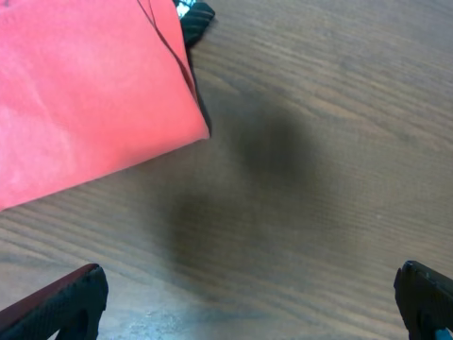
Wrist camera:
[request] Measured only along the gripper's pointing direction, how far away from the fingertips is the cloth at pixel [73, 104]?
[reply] About 14.1 centimeters, forward only.
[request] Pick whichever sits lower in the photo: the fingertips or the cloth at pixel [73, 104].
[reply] The fingertips are lower in the photo.
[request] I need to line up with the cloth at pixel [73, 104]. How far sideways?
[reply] Roughly 12.5 centimeters to the left for the cloth at pixel [73, 104].
